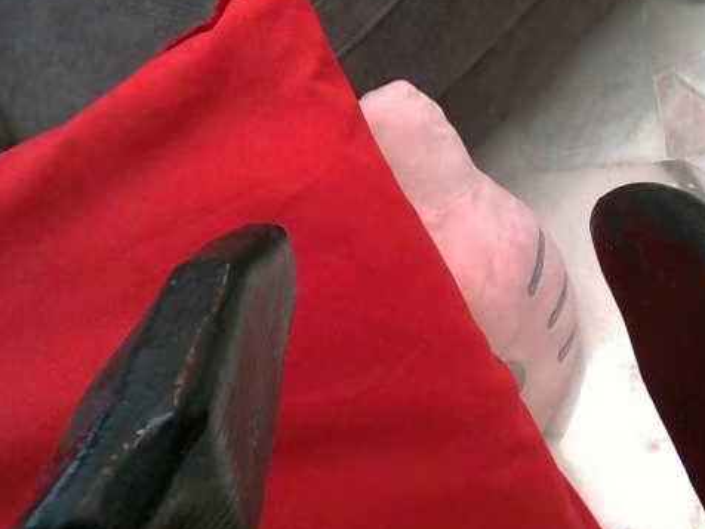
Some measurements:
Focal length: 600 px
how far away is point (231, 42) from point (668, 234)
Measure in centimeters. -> 26.5 centimeters
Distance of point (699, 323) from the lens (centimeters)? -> 6.9 centimeters
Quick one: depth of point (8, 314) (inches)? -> 10.5 inches
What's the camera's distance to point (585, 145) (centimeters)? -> 70.7 centimeters
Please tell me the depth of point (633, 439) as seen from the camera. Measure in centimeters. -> 54.5 centimeters
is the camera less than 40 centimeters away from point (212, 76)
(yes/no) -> yes
